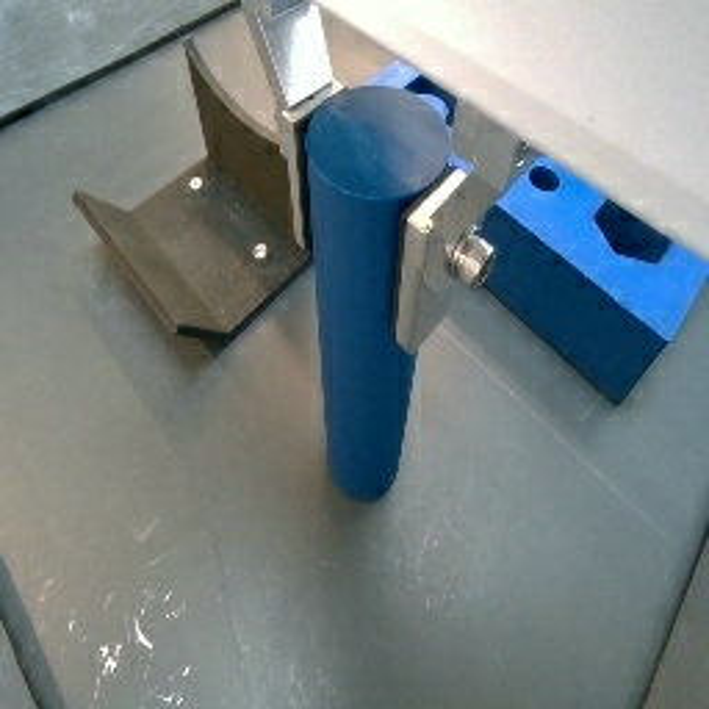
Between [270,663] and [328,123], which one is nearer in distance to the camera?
[328,123]

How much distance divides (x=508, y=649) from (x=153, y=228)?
11.53 inches

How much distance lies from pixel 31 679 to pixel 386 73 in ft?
1.114

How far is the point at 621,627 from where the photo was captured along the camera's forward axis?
0.204 m

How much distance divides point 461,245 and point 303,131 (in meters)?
0.055

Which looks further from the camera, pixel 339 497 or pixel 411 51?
pixel 339 497

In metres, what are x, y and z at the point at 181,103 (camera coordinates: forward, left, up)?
(0.384, 0.148, 0.168)

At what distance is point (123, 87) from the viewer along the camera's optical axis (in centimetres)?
39.5

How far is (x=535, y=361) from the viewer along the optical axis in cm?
26.9

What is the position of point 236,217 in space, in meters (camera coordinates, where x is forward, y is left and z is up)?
(0.313, 0.079, 0.075)

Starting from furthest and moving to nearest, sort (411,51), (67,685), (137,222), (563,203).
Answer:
(137,222)
(563,203)
(67,685)
(411,51)

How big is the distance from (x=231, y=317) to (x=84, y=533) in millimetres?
119

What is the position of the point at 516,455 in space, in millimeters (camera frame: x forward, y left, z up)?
(242, -95, -43)

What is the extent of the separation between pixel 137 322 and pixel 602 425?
29.0 centimetres

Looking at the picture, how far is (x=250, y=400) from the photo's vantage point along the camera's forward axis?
0.255 meters

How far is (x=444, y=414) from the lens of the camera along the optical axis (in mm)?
252

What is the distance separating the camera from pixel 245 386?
10.21 inches

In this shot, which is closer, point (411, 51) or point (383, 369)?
point (411, 51)

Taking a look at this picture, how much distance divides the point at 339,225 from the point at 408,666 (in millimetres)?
158

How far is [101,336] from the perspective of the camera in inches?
10.79

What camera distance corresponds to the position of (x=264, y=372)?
0.264m

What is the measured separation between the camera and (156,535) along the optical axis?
8.69 inches

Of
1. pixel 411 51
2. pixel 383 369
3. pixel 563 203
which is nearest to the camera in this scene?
pixel 411 51
